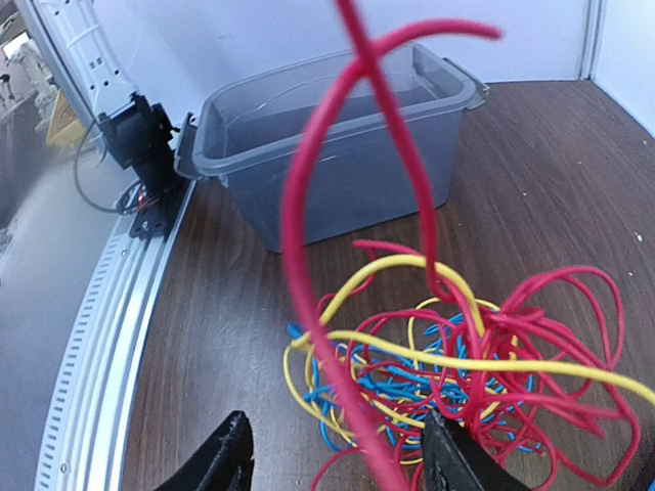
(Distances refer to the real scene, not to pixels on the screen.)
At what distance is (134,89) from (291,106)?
197 millimetres

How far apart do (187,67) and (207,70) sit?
0.038 meters

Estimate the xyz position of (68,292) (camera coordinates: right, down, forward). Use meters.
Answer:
(-0.363, 0.067, 0.378)

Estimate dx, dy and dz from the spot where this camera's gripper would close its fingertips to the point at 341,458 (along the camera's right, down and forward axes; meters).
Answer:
(0.005, 0.099, 0.122)

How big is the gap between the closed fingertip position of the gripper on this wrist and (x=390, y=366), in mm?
160

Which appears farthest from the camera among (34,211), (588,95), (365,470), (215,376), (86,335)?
(34,211)

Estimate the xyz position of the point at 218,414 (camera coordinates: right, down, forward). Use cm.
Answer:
(-9.3, 14.0, 25.1)

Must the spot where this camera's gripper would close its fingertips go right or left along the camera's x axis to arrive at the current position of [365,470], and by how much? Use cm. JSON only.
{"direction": "right", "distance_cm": 2.1}

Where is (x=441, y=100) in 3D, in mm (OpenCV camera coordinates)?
(83, -109, 241)

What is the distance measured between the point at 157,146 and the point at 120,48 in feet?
0.957

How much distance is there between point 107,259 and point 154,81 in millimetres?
359

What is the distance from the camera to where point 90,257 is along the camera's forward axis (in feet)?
1.352

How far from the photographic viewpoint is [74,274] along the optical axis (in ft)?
1.302

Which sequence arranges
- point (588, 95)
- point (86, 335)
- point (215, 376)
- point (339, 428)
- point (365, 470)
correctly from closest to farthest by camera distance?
point (365, 470) < point (339, 428) < point (215, 376) < point (86, 335) < point (588, 95)

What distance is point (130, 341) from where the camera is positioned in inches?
12.26

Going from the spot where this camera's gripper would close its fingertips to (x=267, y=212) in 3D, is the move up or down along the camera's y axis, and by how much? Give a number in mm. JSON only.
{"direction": "up", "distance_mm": 81}

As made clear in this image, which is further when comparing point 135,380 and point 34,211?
point 34,211

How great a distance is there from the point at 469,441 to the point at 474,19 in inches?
24.57

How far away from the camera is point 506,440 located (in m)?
0.194

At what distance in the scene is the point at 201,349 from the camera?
0.294 metres

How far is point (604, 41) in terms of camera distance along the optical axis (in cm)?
43.2

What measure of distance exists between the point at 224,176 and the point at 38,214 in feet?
2.035

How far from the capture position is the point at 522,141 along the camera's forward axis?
39.2 cm

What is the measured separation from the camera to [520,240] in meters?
0.300

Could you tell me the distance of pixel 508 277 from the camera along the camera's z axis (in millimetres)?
279

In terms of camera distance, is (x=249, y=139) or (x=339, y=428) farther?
(x=249, y=139)

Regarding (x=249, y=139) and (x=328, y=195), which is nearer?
(x=328, y=195)
